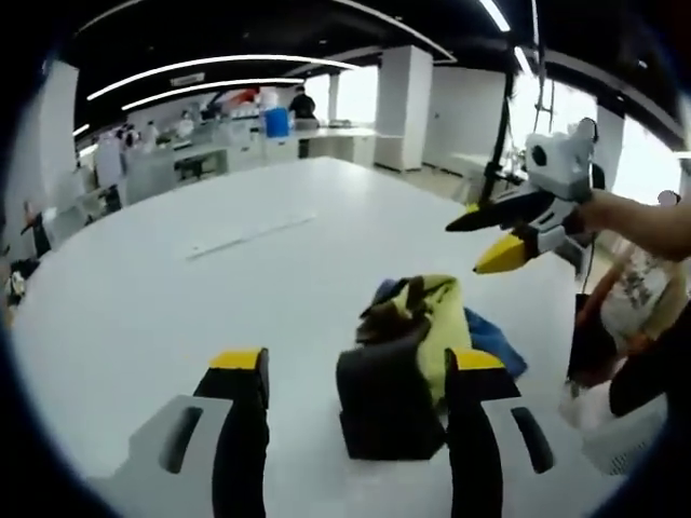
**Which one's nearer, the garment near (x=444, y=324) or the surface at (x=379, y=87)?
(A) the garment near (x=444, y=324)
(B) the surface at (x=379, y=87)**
A

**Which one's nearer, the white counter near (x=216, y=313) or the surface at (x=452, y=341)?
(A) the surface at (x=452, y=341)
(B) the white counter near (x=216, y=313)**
A

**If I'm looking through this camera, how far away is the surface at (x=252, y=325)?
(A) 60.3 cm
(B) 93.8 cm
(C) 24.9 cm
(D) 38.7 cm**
C

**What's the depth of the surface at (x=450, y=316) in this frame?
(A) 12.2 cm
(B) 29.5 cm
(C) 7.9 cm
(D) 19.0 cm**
D

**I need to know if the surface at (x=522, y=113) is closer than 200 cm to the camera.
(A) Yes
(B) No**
B

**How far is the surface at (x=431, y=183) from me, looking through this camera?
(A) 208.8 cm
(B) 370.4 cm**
B

